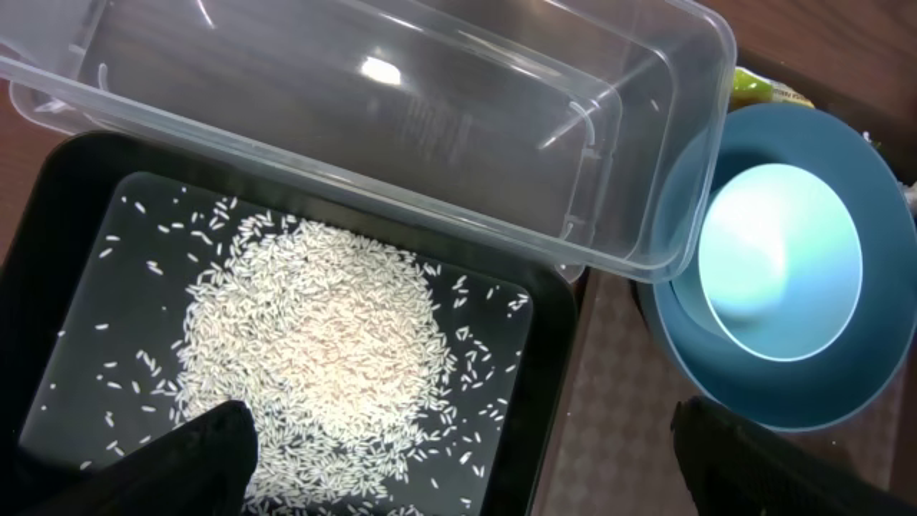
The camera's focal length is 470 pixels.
Q: In the image from the wrist camera, what shift lines the gripper up on the black tray @ (88, 166)? Use cm. Return JSON. Count right and down as positive.
A: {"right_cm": -18.8, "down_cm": -1.2}
Q: Forward distance along the approach axis, fingertips to the black tray @ (88, 166)? Use cm. Return JSON.
A: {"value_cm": 15.7}
